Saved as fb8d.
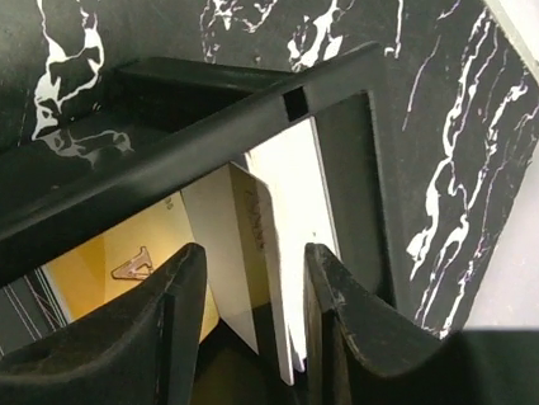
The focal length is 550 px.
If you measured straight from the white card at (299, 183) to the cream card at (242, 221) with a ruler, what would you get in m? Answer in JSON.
{"answer_m": 0.022}
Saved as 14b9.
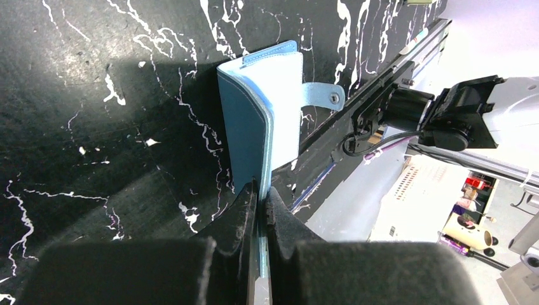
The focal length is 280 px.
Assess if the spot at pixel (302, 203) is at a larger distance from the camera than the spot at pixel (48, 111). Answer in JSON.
{"answer": true}
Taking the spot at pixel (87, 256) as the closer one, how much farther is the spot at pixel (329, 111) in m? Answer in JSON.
{"answer_m": 0.277}
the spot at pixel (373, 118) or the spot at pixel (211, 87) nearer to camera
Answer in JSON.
{"answer": "spot at pixel (211, 87)"}
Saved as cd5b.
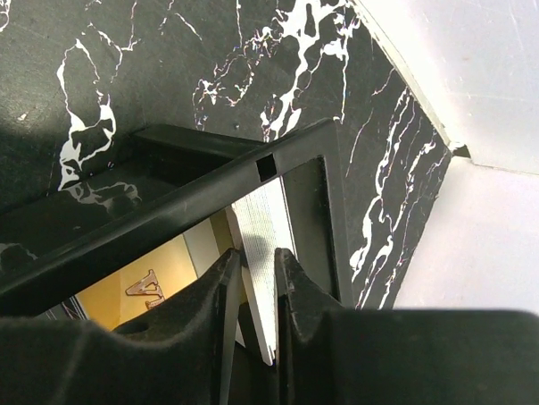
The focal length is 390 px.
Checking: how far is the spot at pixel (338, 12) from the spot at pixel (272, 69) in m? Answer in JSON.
{"answer_m": 0.064}
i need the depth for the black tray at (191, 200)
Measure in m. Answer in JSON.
{"answer_m": 0.102}
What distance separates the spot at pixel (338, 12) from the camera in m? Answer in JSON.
{"answer_m": 0.235}
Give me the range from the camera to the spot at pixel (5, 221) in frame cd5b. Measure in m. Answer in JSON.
{"answer_m": 0.134}
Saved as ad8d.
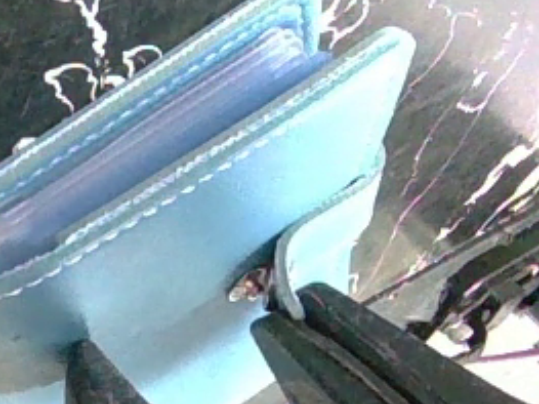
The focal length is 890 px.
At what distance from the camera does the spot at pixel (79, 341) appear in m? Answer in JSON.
{"answer_m": 0.133}
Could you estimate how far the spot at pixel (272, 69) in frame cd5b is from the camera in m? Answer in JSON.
{"answer_m": 0.210}
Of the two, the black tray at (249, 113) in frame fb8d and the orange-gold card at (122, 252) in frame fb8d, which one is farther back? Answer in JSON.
{"answer": "orange-gold card"}
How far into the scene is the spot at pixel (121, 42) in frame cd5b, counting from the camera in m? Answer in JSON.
{"answer_m": 0.154}
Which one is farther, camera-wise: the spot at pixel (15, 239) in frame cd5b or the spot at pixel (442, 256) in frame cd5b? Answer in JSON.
{"answer": "spot at pixel (442, 256) in frame cd5b"}
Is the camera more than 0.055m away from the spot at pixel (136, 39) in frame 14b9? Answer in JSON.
{"answer": true}
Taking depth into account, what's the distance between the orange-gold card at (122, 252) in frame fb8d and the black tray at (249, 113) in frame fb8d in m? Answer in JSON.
{"answer_m": 0.078}
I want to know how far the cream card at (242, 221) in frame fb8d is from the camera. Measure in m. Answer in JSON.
{"answer_m": 0.166}
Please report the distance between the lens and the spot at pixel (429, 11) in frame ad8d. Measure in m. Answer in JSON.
{"answer_m": 0.180}
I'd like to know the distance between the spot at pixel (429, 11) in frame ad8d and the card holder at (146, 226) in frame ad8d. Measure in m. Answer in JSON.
{"answer_m": 0.083}
